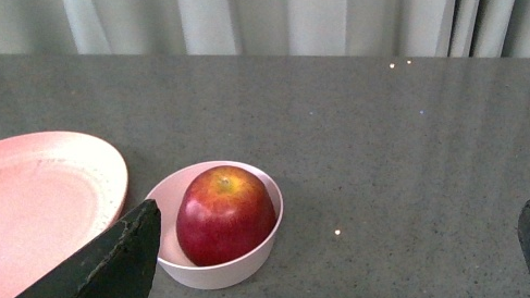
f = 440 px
(1) How far away from the viewer does the apple sit (centimetres)? Just the number.
Solution: 33.7
(2) Does reaching the bowl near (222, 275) mean moving the hand left or right?
Solution: left
(3) Moving forward 8.7 cm along where it's aimed, does the hand stay short of the bowl? (yes/no)
Solution: Yes
